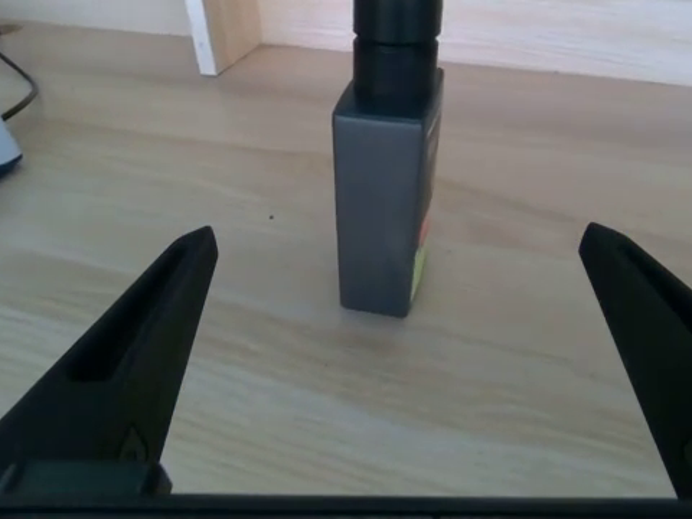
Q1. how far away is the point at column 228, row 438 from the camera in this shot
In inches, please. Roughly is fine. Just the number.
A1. 7

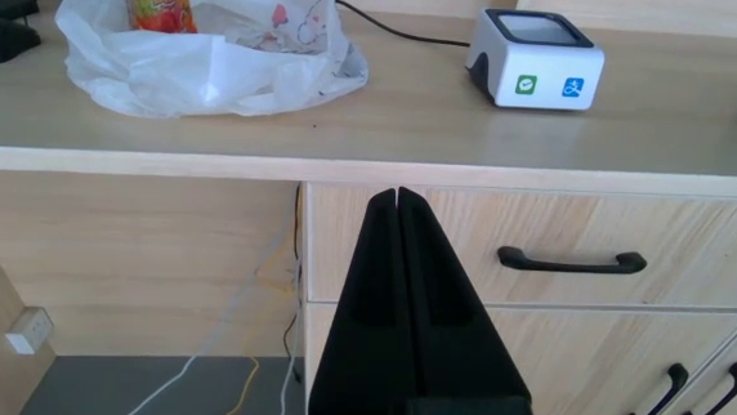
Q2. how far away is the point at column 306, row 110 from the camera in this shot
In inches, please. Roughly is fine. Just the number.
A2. 14

